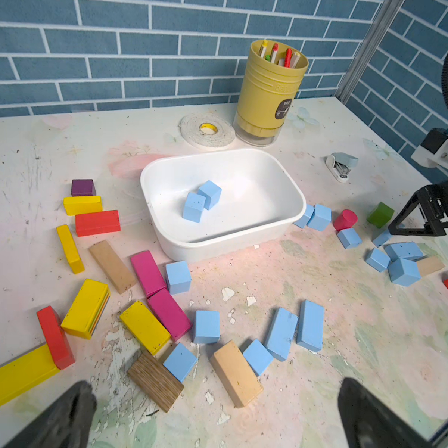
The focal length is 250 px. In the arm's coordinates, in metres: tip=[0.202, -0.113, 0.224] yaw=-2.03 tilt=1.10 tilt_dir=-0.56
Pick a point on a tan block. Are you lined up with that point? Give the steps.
Tan block: at (233, 370)
Spot straight below the gripper: (174, 414)
Offset right in the image ≈ 0.060 m
Offset up in the image ≈ 0.036 m
Image right, in the arm's axes = (cos(yaw), sin(yaw)) = (cos(-2.03), sin(-2.03)) = (-0.443, -0.896)
Image up, in the arm's axes = (-sin(yaw), cos(yaw)) = (0.896, -0.443)
Move = offset right * image right + offset up * image up = 0.060 * (-0.443, -0.896) + 0.036 * (0.896, -0.443) = (0.006, -0.070) m
New position = tip + move = (0.202, -0.113) + (0.006, -0.070) = (0.208, -0.183) m
Distance to move = sqrt(0.006^2 + (-0.070)^2) = 0.070 m
Lined up (within 0.02 m)? 0.070 >= 0.02, so no
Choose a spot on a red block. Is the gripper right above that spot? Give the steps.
Red block: at (54, 335)
Spot straight below the gripper: (174, 414)
Offset right in the image ≈ -0.133 m
Offset up in the image ≈ 0.064 m
Image right, in the arm's axes = (cos(yaw), sin(yaw)) = (cos(-2.03), sin(-2.03)) = (-0.443, -0.896)
Image up, in the arm's axes = (-sin(yaw), cos(yaw)) = (0.896, -0.443)
Move = offset right * image right + offset up * image up = -0.133 * (-0.443, -0.896) + 0.064 * (0.896, -0.443) = (0.116, 0.091) m
New position = tip + move = (0.202, -0.113) + (0.116, 0.091) = (0.318, -0.022) m
Distance to move = sqrt(0.116^2 + 0.091^2) = 0.147 m
Lined up (within 0.02 m)? 0.147 >= 0.02, so no
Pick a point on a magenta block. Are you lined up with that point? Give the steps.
Magenta block: at (164, 305)
Spot straight below the gripper: (174, 414)
Offset right in the image ≈ -0.024 m
Offset up in the image ≈ 0.107 m
Image right, in the arm's axes = (cos(yaw), sin(yaw)) = (cos(-2.03), sin(-2.03)) = (-0.443, -0.896)
Image up, in the arm's axes = (-sin(yaw), cos(yaw)) = (0.896, -0.443)
Move = offset right * image right + offset up * image up = -0.024 * (-0.443, -0.896) + 0.107 * (0.896, -0.443) = (0.107, -0.026) m
New position = tip + move = (0.202, -0.113) + (0.107, -0.026) = (0.309, -0.139) m
Distance to move = sqrt(0.107^2 + (-0.026)^2) = 0.110 m
Lined up (within 0.02 m)? 0.110 >= 0.02, so no
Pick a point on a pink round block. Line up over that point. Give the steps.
Pink round block: at (345, 220)
Spot straight below the gripper: (174, 414)
Offset right in the image ≈ 0.275 m
Offset up in the image ≈ 0.269 m
Image right, in the arm's axes = (cos(yaw), sin(yaw)) = (cos(-2.03), sin(-2.03)) = (-0.443, -0.896)
Image up, in the arm's axes = (-sin(yaw), cos(yaw)) = (0.896, -0.443)
Move = offset right * image right + offset up * image up = 0.275 * (-0.443, -0.896) + 0.269 * (0.896, -0.443) = (0.119, -0.366) m
New position = tip + move = (0.202, -0.113) + (0.119, -0.366) = (0.321, -0.479) m
Distance to move = sqrt(0.119^2 + (-0.366)^2) = 0.385 m
Lined up already (within 0.02 m)? 0.385 >= 0.02, so no
